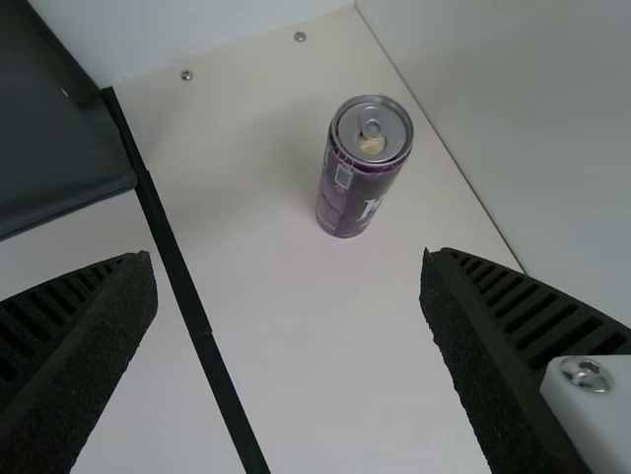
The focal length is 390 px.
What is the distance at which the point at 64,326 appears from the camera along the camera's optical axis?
79mm

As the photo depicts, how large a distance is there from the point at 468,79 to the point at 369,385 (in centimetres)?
29.4

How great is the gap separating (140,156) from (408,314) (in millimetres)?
313

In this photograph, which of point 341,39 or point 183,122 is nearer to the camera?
point 183,122

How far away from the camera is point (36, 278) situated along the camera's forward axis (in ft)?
1.169

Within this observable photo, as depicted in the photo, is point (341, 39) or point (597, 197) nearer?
point (597, 197)

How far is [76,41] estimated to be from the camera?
1.177ft

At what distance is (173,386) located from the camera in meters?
0.337

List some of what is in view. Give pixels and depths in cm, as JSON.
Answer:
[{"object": "can", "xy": [360, 173], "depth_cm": 25.2}]

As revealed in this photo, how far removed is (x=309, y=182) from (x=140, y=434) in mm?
275

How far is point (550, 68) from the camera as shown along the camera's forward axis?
0.915ft

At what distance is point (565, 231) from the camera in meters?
0.327

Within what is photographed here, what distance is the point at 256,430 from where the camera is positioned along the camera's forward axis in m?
0.331

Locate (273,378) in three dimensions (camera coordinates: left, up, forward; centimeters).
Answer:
(3.8, -12.6, 34.4)

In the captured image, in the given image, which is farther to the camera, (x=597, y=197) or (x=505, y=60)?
(x=505, y=60)

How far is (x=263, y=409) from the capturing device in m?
0.336

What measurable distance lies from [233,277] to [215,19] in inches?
10.76

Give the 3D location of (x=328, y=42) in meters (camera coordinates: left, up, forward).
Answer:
(-0.015, 0.228, 0.455)
